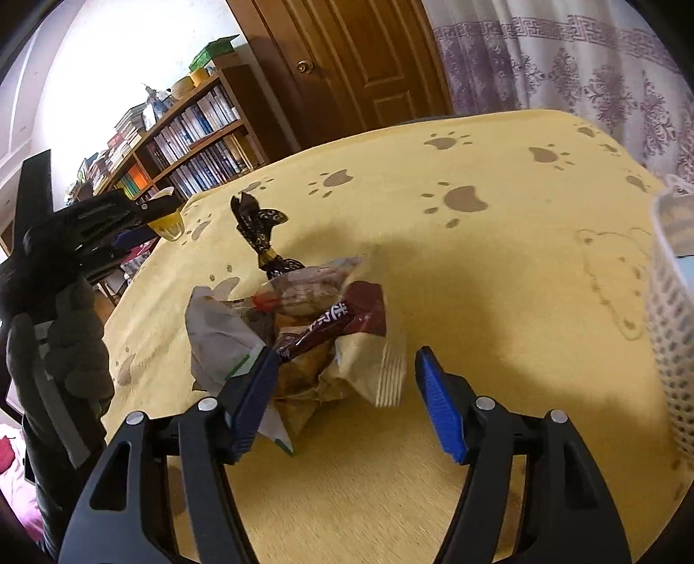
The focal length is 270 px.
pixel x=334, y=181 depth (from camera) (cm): 32
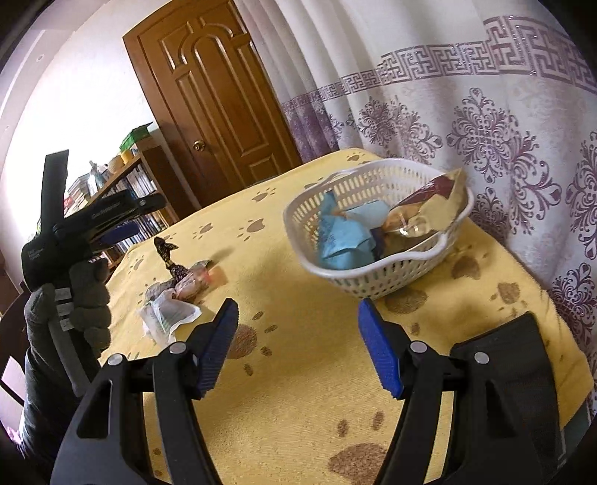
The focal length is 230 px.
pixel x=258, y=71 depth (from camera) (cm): 107
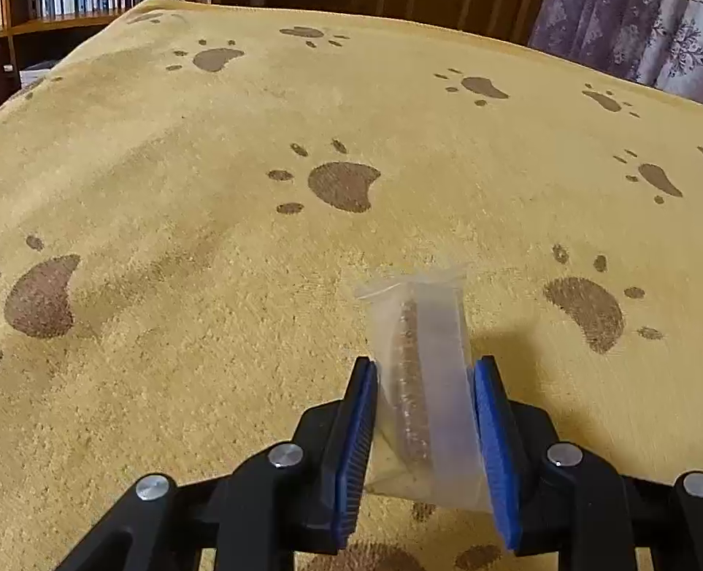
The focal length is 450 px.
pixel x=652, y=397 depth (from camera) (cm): 16
